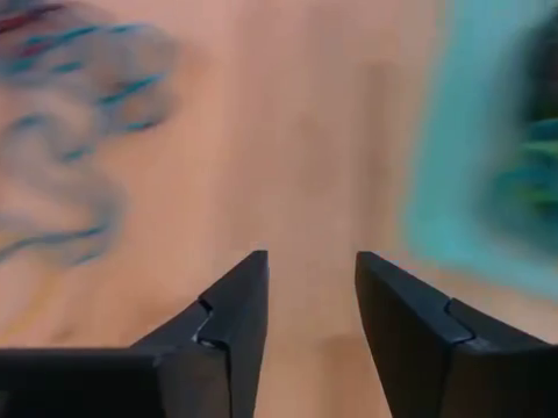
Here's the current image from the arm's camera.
Operator: camera to pixel x=434, y=85 longer than camera to pixel x=342, y=362? True or false?
Robot: True
Operator: Give me the direct distance from pixel x=342, y=362 to pixel x=495, y=101.
Robot: Roughly 0.17 metres
Operator: Any idea how far pixel x=292, y=311 is from pixel x=69, y=93?
Robot: Roughly 0.16 metres
Operator: pixel x=269, y=244 further from lens than pixel x=495, y=101
True or false?
Robot: False
Operator: Please tell me the depth of pixel x=460, y=269 as seen from the camera.
Robot: Roughly 0.20 metres
